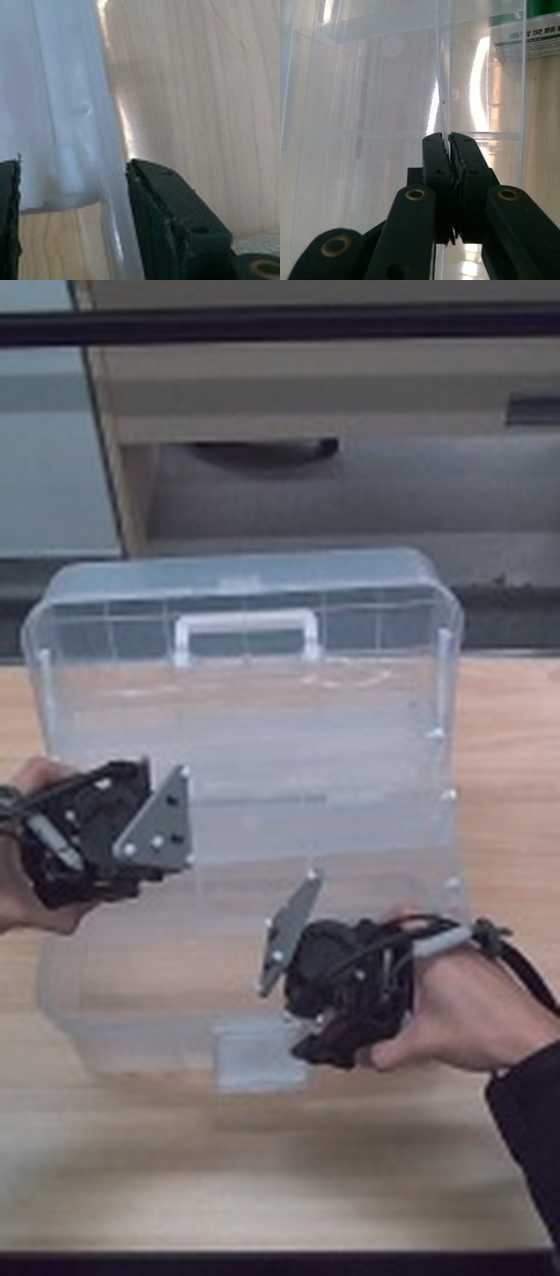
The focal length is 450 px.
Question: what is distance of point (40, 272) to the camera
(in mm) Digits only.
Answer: 171

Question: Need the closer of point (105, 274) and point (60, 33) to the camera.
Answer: point (60, 33)

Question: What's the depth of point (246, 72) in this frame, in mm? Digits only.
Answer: 202

